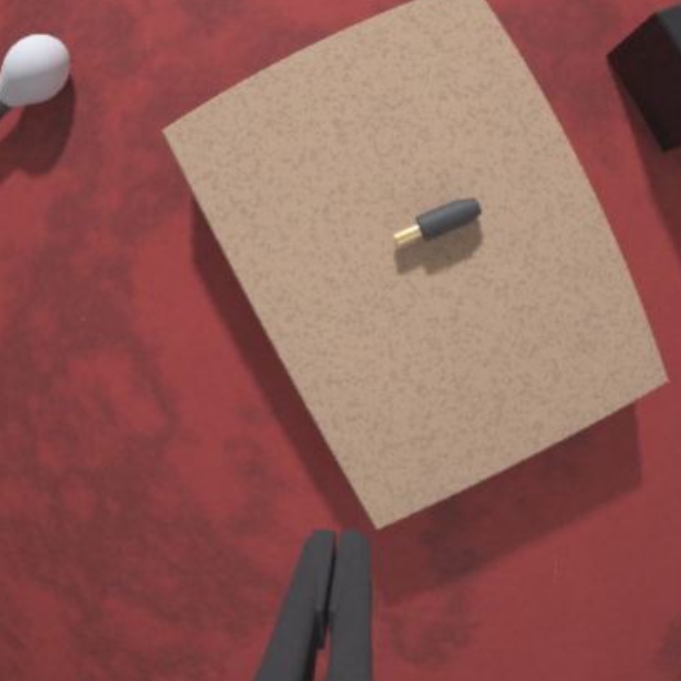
Operator: How much do the fingers need to go left or right to get in line with the plug near (439, 221) in inches? Tell me briefly.
Robot: 1.3 inches to the right, roughly.
Operator: The gripper must shift which way to line up with the box near (421, 316), left or right? Answer in a sentence.
Robot: The answer is right.
Operator: Does the extended centerline of the gripper come within 2 inches of pixel (519, 341)?
Robot: no
Operator: I need the approach-axis distance from the fingertips to the plug near (439, 221). Use inches. Tell me briefly.
Robot: Looks like 2.7 inches.
Operator: Q: in the end effector's frame, how should the end effector translate to align with the bulb near (27, 77) in inches? Answer in a sentence.
Robot: That's 6.3 inches to the left and 7.0 inches up.
Operator: Give the distance from the end effector fingertips to pixel (352, 68). Use inches. Tell me briefly.
Robot: Approximately 6.8 inches.
Operator: If the end effector travels 2 inches straight along where it's pointed, does it stop short of the box near (421, 316)?
Robot: yes
Operator: What is the depth gap between the gripper fingertips and the bulb near (27, 77), along the approach direction only in inches? Tell me briefly.
Robot: About 3.4 inches, forward only.
